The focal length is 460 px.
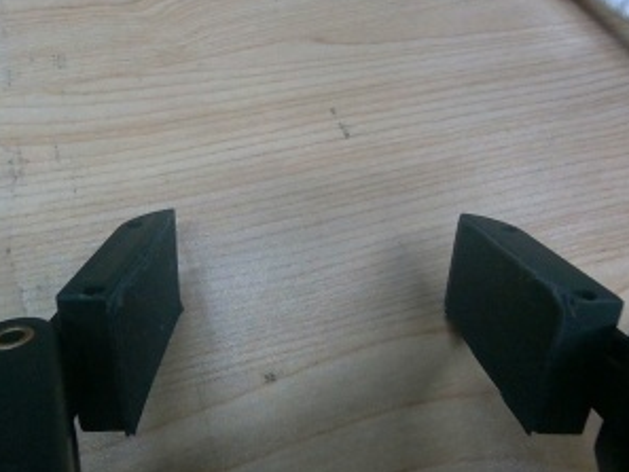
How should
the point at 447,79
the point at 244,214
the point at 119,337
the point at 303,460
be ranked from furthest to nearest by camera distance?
the point at 447,79
the point at 244,214
the point at 303,460
the point at 119,337

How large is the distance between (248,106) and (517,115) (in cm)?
8.0

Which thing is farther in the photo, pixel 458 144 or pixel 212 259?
pixel 458 144

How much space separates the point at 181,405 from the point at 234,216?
0.047m

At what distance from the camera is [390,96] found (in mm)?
141

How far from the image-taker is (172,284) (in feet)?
0.284

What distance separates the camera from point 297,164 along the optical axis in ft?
0.417

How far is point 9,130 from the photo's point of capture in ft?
0.406

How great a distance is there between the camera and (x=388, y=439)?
0.319 feet

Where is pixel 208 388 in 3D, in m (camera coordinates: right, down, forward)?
(-0.023, 0.033, 0.098)

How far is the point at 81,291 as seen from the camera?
63mm

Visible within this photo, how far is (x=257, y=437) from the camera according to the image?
0.311ft

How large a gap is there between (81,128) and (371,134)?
84 mm

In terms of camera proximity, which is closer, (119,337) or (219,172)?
(119,337)

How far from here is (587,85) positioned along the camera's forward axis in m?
0.150

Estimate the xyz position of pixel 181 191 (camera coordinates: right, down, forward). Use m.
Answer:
(-0.036, -0.012, 0.120)

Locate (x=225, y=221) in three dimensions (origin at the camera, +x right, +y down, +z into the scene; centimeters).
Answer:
(-2.3, -0.4, 11.7)

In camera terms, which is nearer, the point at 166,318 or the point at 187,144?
the point at 166,318

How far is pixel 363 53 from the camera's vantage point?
14.9 cm

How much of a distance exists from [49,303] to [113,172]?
38mm

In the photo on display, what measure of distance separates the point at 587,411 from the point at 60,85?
0.493 feet

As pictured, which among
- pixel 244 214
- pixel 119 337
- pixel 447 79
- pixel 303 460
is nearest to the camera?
pixel 119 337
